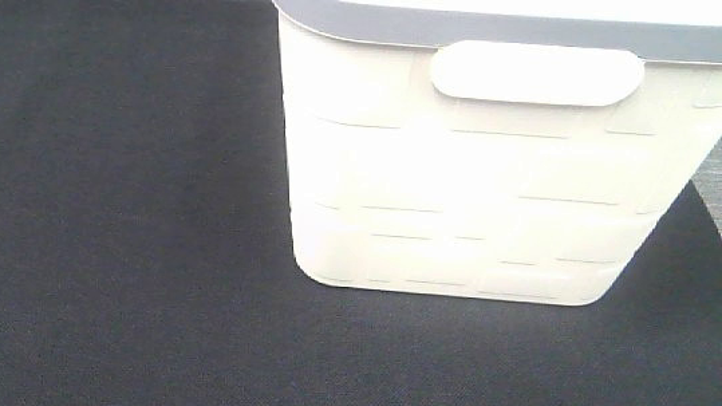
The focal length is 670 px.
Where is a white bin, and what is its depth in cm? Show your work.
Pixel: (468, 176)
Opposite edges: (287, 152), (709, 152)
Span in pixels = 709 − 287 = 422 px
True span ≈ 20.1 cm
Depth = focal length × true span / span in pixels = 670 × 20.1 / 422 = 31.9 cm
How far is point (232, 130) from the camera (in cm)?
55.2
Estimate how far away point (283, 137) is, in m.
0.550
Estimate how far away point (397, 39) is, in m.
0.271
